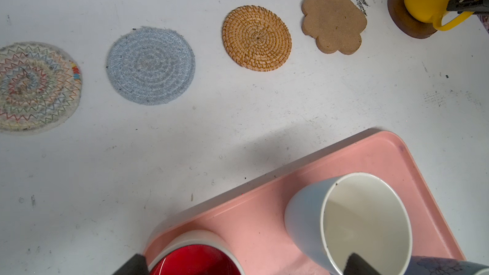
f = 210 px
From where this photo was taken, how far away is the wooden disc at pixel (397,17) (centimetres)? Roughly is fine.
Somewhere near 38 centimetres.
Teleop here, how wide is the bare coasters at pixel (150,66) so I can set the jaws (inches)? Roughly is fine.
It's about 4 inches across.
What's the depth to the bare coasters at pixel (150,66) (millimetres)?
That's 266 millimetres.
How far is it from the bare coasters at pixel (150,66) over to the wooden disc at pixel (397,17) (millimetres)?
Straight line: 438 millimetres.
